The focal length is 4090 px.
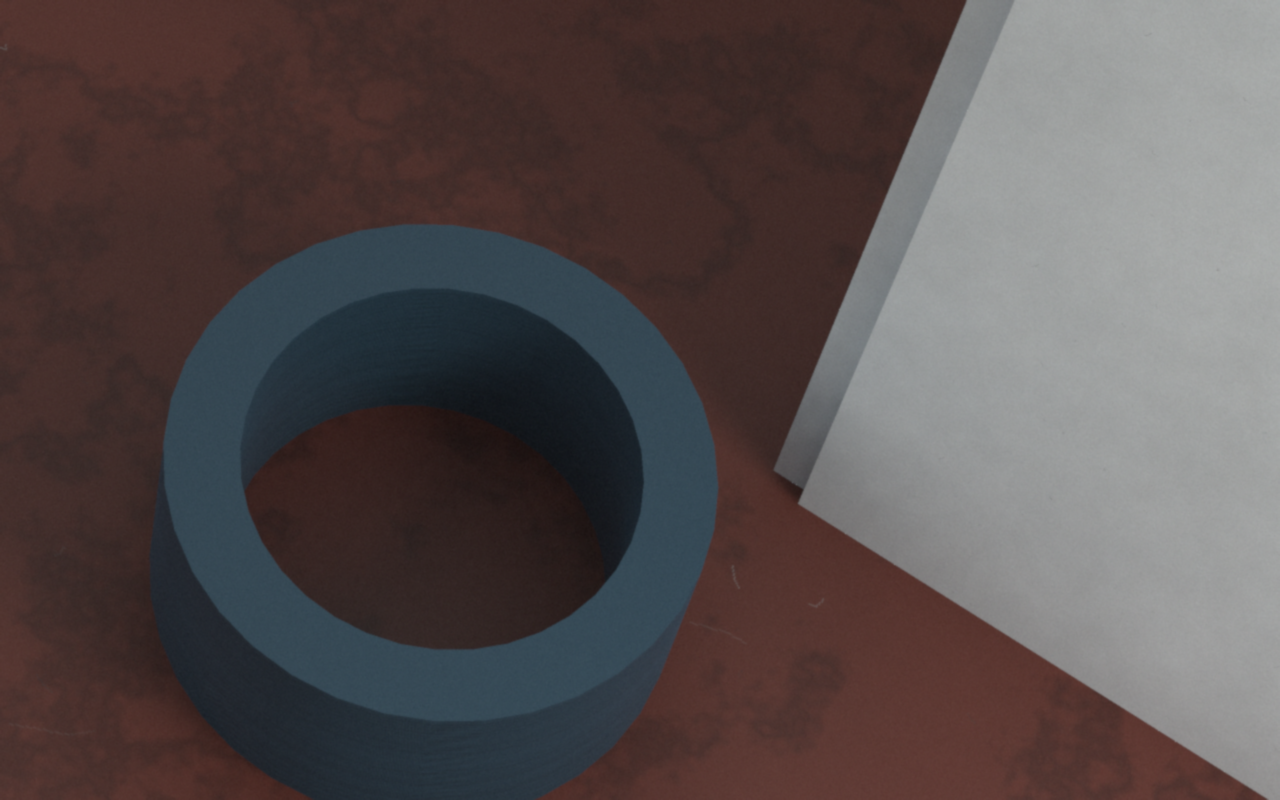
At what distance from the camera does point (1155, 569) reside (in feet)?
2.54

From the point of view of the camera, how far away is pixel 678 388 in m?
0.78

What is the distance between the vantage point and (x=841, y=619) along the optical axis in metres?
0.82

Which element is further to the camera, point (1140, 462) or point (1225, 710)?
point (1225, 710)

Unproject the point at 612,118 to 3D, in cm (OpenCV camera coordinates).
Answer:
(-0.6, -5.9, 86.5)

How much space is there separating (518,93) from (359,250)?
0.09m

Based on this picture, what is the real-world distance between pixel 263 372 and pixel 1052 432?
0.15 meters

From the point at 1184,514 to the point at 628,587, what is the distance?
103mm

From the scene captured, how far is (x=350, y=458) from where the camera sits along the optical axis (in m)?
0.82

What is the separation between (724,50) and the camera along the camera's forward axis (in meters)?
0.88

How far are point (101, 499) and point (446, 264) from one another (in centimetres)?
8.4

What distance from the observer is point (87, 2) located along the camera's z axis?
85.8 centimetres

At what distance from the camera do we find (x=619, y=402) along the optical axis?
30.73 inches

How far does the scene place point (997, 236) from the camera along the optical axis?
72.0 centimetres

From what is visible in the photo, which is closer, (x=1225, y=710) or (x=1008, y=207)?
(x=1008, y=207)

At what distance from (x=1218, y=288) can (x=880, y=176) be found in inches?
7.13

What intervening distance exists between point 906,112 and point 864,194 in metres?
0.02

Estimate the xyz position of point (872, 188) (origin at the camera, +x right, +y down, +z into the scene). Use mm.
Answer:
(49, -45, 867)

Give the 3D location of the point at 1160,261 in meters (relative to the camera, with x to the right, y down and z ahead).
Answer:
(0.089, -0.024, 0.700)

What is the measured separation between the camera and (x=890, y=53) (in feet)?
2.90
